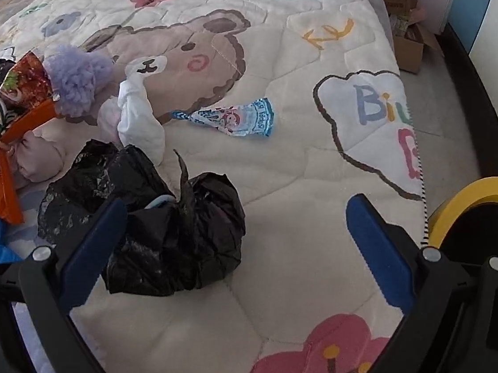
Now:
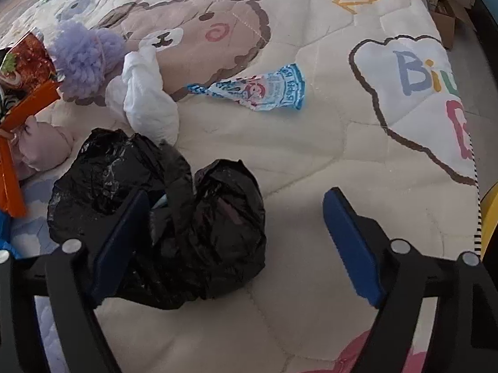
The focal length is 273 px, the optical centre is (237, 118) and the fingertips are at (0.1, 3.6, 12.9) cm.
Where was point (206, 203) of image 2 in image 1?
[197, 207]
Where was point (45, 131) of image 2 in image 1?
[42, 145]
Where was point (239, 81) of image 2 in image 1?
[218, 110]
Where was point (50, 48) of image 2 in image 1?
[46, 67]
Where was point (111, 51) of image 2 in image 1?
[101, 74]
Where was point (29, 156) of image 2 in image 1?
[28, 168]
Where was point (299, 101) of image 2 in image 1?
[269, 129]
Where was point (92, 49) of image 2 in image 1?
[85, 72]
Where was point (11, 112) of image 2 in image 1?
[11, 126]
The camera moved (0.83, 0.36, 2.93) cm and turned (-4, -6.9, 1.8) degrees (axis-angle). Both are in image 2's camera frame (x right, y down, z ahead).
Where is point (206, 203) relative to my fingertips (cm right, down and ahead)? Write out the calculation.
Same point in image 1: (197, 207)
Lens distortion: small
Without the rotation = (197, 207) rotated by (4, 6.9, -1.8) degrees = (233, 186)
Disparity in x = 233 - 206 = 27 px
Pixels from centre = 233 - 237 = -4 px
Depth = (focal length * move right - pixels from centre * move ahead) / disparity = (273 * 0.83 - (-4) * 2.93) / 27 = (226.59 - (-11.72)) / 27 = 238.31 / 27 = 8.8 cm
Right of the camera = (x - centre x) * depth / focal length = (206 - 237) * 8.8 / 273 = -1.0 cm
Down from the camera = (y - centre y) * depth / focal length = (203 - 118) * 8.8 / 273 = 2.7 cm
From the fingertips = (right, down, depth) - fingertips = (-1.0, 2.7, 8.8) - (0.1, 3.6, 12.9) = (-1.1, -0.9, -4.1) cm
Between the fingers? maybe
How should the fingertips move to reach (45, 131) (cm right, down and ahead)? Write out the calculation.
Same point in image 1: (42, 145)
Lens distortion: noticeable, but triangulation still works here
Without the rotation = (42, 145) rotated by (4, 6.9, -1.8) degrees = (89, 130)
Disparity in x = 89 - 45 = 44 px
Pixels from centre = 89 - 237 = -148 px
Depth = (focal length * move right - pixels from centre * move ahead) / disparity = (273 * 0.83 - (-148) * 2.93) / 44 = (226.59 - (-433.64)) / 44 = 660.23 / 44 = 15.0 cm
Right of the camera: about -12.9 cm
Down from the camera: about 0.9 cm
From the fingertips = (right, down, depth) - fingertips = (-12.9, 0.9, 15.0) - (0.1, 3.6, 12.9) = (-13.0, -2.7, 2.1) cm
Between the fingers? no
